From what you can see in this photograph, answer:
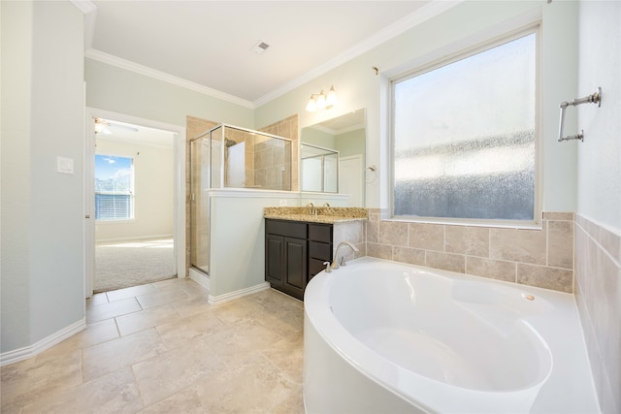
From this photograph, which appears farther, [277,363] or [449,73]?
[449,73]

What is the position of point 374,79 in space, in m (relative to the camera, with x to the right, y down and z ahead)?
(0.62, -1.26, 2.35)

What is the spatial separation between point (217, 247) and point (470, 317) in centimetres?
217

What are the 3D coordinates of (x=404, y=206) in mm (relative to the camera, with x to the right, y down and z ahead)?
(897, -9, 2295)

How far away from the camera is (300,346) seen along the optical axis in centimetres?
168

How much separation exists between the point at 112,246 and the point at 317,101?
5.40m

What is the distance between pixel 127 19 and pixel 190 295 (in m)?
2.70

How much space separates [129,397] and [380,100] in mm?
2775

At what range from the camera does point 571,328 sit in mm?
1023

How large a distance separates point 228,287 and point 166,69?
2.71m

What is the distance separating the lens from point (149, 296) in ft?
8.39

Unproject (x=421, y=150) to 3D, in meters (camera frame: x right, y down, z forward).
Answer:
(1.02, -0.51, 2.19)

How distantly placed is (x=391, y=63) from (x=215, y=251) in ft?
8.15

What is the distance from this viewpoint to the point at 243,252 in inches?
104

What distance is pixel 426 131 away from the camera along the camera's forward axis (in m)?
2.17

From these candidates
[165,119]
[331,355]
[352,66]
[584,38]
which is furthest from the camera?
[165,119]

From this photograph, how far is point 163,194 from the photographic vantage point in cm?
652

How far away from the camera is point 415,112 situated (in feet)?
7.34

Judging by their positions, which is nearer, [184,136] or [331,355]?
[331,355]

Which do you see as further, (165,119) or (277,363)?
(165,119)

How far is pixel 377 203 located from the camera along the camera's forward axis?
2299 mm

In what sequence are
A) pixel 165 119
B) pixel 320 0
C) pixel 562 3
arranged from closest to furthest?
pixel 562 3 → pixel 320 0 → pixel 165 119

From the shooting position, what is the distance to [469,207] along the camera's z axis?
1.92 m
